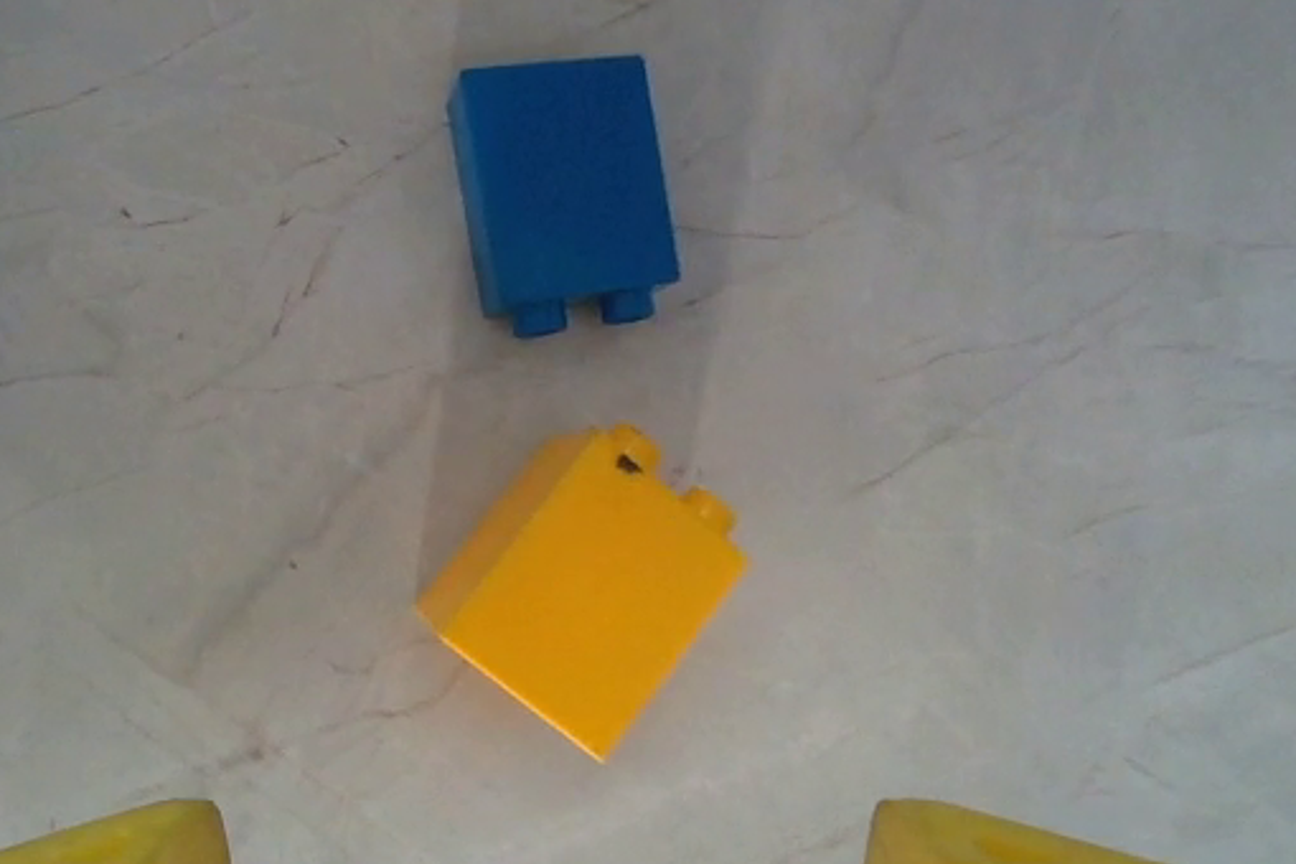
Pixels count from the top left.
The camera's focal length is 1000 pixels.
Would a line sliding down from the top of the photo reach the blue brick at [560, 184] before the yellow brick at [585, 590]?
yes
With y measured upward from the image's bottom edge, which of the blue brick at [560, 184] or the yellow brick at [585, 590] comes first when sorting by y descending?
the blue brick
